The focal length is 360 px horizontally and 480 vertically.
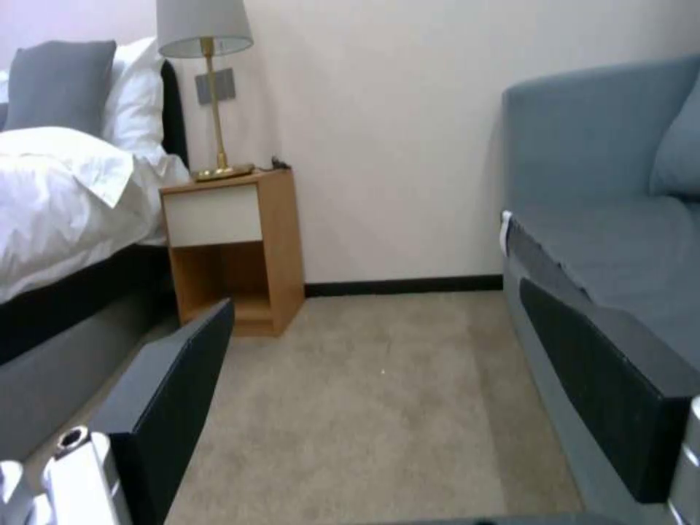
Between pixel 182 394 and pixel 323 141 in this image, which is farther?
pixel 323 141

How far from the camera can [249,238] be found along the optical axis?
48.57 inches

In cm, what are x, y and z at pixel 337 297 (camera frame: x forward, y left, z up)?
(155.3, 5.1, -12.8)

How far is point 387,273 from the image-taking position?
1.502 metres

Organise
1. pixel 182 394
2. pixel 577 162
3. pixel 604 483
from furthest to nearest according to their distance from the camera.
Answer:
1. pixel 577 162
2. pixel 604 483
3. pixel 182 394

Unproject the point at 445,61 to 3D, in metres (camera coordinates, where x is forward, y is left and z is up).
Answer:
(1.300, -0.349, 0.536)

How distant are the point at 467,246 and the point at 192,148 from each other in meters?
1.213

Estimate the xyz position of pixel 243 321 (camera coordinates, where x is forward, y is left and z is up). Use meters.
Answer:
(1.325, 0.390, -0.176)

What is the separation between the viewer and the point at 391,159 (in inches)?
55.42

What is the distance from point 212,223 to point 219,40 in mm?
488

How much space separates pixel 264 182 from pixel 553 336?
120.3cm

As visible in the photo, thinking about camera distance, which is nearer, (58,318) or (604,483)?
(604,483)

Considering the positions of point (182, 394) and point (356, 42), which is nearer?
point (182, 394)

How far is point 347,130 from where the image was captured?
4.670ft

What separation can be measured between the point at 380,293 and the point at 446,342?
44.0cm

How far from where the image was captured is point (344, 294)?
5.128ft

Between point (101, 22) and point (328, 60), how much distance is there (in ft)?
3.322

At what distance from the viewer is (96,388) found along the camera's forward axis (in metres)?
1.109

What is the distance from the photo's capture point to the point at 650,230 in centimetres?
70.3

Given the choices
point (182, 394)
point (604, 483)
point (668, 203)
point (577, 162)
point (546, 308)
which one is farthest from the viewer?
point (577, 162)

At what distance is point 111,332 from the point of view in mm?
1204

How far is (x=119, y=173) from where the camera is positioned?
1.017 meters

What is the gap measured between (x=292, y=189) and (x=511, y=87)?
2.790 feet
